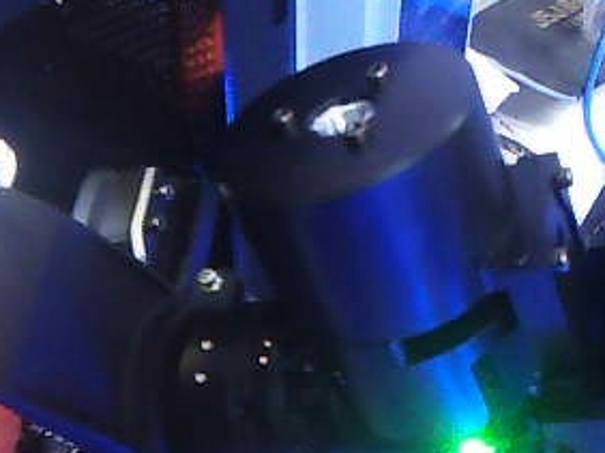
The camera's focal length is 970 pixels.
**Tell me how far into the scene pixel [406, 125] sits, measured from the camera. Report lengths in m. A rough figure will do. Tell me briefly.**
About 0.19 meters from the camera.

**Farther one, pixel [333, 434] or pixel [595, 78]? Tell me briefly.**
Probably pixel [595, 78].

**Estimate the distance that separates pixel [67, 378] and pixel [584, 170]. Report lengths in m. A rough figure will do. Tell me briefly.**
Just about 0.41 meters.

